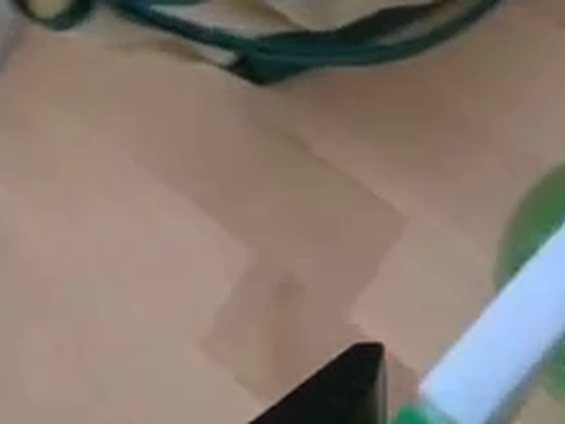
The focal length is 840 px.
Query: Okay, the spot at pixel 306,309 versus the spot at pixel 39,181: which one's closer to the camera?
Result: the spot at pixel 306,309
Query: Estimate how far the spot at pixel 332,224 lies from the spot at pixel 306,309 in the physical scene.
Result: 4 cm
Query: Please compute the straight-line distance between the spot at pixel 278,353 and the spot at pixel 276,119.
Result: 10 cm
Query: From where this photo was taken, how far away is the spot at pixel 278,353?
Result: 34 cm
Query: Tell me the distance between the spot at pixel 296,286 and the spot at pixel 39,181.
Result: 14 cm
Query: What is the depth value of the spot at pixel 332,224?
Result: 34 cm
